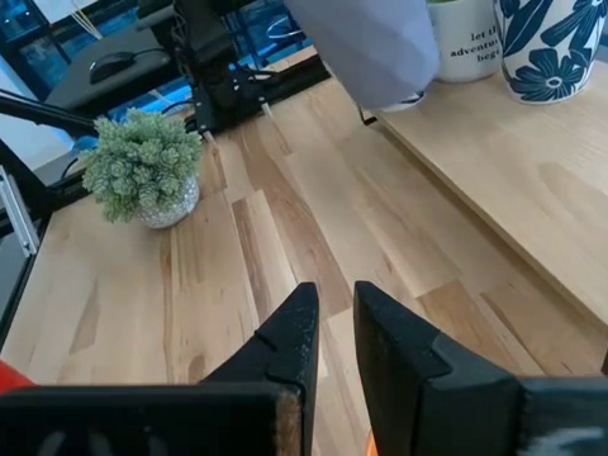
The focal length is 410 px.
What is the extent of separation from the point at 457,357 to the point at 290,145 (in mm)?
536

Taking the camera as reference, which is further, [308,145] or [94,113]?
[94,113]

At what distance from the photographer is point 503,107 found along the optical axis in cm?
40.2

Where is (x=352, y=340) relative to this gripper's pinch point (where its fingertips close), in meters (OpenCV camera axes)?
(0.030, 0.072, 0.224)

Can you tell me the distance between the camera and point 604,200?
28.9 centimetres

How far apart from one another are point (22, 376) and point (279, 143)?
0.411 meters

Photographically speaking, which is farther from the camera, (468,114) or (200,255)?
(200,255)

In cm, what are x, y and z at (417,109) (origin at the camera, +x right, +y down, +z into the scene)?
(12.4, -13.0, 45.2)

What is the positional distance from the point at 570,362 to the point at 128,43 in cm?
121.9

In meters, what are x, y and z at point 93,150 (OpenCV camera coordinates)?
(-0.246, -0.091, 0.474)

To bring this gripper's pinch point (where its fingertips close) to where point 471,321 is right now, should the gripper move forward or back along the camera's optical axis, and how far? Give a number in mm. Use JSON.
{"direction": "forward", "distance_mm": 200}

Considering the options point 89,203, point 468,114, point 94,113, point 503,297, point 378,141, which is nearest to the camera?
point 503,297

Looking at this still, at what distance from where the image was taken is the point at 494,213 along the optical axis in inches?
12.40

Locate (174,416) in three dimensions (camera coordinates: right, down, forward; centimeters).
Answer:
(-1.1, 1.6, 3.5)

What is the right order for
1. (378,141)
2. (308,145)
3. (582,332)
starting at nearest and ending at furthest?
(582,332)
(378,141)
(308,145)

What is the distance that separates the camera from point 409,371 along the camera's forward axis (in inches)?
2.58

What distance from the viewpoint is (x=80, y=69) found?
1.140 meters

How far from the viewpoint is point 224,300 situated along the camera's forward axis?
0.412m

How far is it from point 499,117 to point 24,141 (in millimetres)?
3548

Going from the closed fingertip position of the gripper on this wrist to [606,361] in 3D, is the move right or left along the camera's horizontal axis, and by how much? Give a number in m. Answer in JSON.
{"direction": "right", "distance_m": 0.169}

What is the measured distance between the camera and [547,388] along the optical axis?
0.122 feet

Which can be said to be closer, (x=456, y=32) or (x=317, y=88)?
(x=456, y=32)

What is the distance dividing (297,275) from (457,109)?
0.776 feet

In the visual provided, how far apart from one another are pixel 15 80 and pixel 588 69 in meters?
3.777

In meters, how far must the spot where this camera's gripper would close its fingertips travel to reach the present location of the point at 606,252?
0.237

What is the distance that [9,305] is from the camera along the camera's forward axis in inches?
21.36

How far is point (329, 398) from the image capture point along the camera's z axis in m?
0.304
